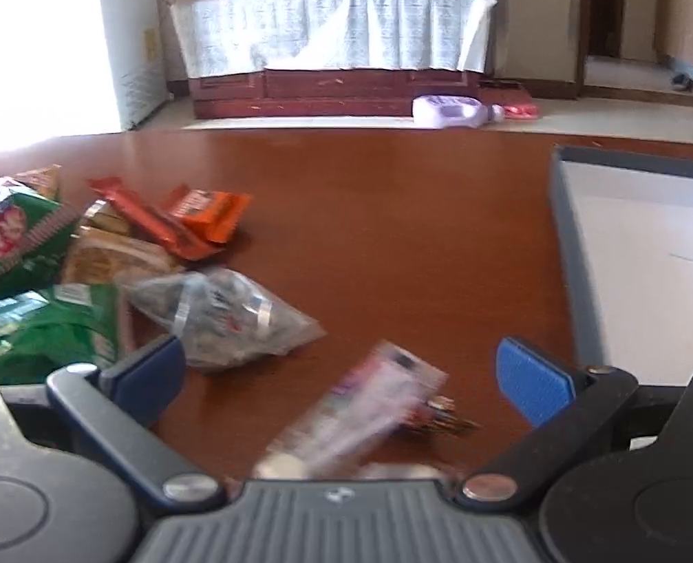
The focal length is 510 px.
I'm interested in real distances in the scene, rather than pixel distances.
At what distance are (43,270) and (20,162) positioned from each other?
345mm

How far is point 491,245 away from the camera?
338 millimetres

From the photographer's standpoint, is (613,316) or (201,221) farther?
(201,221)

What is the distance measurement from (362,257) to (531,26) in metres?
2.152

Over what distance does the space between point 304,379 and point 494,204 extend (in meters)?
0.223

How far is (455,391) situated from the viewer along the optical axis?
9.24 inches

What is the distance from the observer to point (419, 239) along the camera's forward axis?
34.8cm

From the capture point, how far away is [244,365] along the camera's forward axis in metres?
0.256

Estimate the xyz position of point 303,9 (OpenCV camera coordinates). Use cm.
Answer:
(-16.1, -99.6, 169.7)

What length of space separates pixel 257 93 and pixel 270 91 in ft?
0.188

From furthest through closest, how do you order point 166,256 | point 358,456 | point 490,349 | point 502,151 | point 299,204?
point 502,151
point 299,204
point 166,256
point 490,349
point 358,456

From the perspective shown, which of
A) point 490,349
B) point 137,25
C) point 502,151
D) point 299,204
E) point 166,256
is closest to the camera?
point 490,349

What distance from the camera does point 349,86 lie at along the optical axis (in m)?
1.880

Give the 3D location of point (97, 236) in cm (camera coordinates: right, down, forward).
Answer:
(-15.2, -2.4, 28.6)

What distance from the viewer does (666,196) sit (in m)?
0.356

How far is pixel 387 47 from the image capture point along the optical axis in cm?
174.7

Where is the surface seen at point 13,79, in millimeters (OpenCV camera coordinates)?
(-1448, -825, 1741)

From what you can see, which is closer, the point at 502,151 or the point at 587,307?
the point at 587,307

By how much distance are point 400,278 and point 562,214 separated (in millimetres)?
124

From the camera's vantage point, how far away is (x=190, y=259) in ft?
1.035

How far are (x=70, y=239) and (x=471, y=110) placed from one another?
1.689m

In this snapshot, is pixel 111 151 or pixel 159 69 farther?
pixel 159 69

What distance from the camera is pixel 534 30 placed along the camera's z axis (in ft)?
6.532
